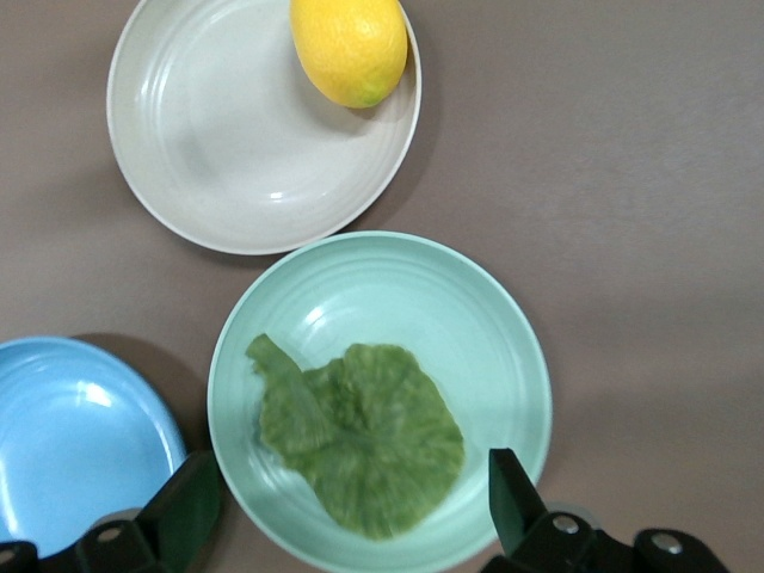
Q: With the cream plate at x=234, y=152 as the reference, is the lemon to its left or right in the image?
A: right
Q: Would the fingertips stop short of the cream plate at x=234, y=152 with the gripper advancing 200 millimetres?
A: No
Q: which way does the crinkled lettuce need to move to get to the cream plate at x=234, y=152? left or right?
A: left
